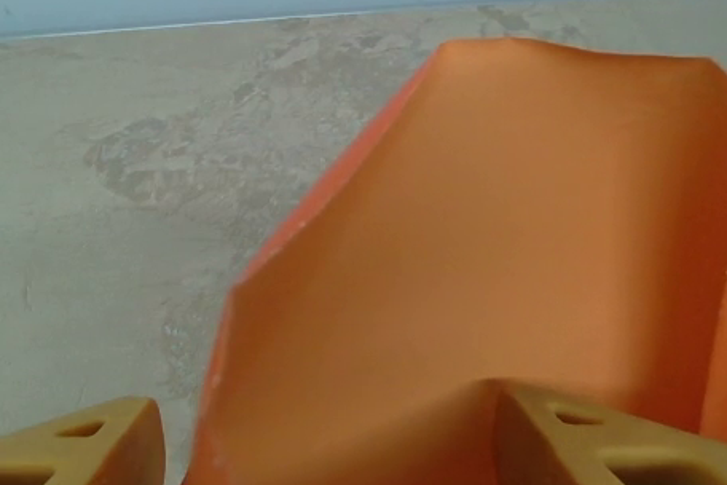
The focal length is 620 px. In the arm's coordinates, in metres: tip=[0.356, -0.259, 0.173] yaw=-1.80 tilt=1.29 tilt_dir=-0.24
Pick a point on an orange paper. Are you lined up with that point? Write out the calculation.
Orange paper: at (589, 224)
Going straight down, the gripper lands at: (324, 418)
Error right in the picture ≈ 0.034 m
Error up in the picture ≈ 0.013 m
Picture right, in the arm's axes = (cos(yaw), sin(yaw)) = (cos(-1.80), sin(-1.80)) = (-0.227, -0.974)
Picture up, in the arm's axes = (-sin(yaw), cos(yaw)) = (0.974, -0.227)
Move = error right × picture right + error up × picture up = 0.034 × (-0.227, -0.974) + 0.013 × (0.974, -0.227) = (0.005, -0.036) m
Goal = tip + move = (0.356, -0.259) + (0.005, -0.036) = (0.361, -0.295) m
Distance to move = √(0.005² + (-0.036)²) = 0.036 m
Lined up (within 0.02 m)? 0.036 ≥ 0.02, so no
